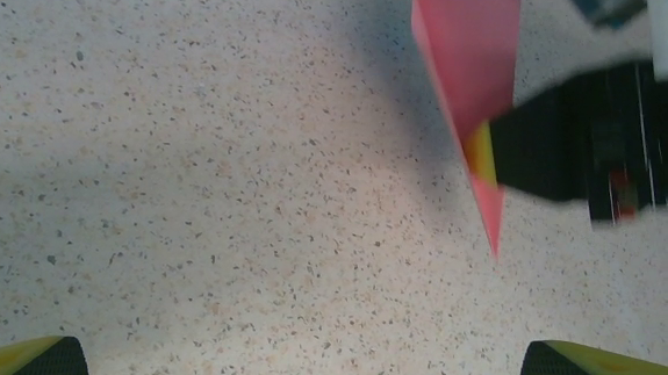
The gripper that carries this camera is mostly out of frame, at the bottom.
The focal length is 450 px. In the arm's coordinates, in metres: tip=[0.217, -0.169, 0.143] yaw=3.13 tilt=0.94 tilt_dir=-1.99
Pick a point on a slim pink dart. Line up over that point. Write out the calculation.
Slim pink dart: pixel (472, 45)
Going straight down, the gripper lands at: (165, 363)
Gap right in the picture ≈ 0.141 m
Gap up in the picture ≈ 0.174 m
Picture right, in the arm's axes = (cos(yaw), sin(yaw)) = (cos(3.13), sin(3.13)) = (-1.000, 0.012)
Picture up, in the arm's axes = (-sin(yaw), cos(yaw)) = (-0.012, -1.000)
Move = gap right × picture right + gap up × picture up = 0.141 × (-1.000, 0.012) + 0.174 × (-0.012, -1.000) = (-0.143, -0.172) m
Goal = tip + move = (0.217, -0.169) + (-0.143, -0.172) = (0.074, -0.341) m
Length of the move = √((-0.143)² + (-0.172)²) = 0.224 m
Lined up already (within 0.02 m)? 0.224 ≥ 0.02, so no
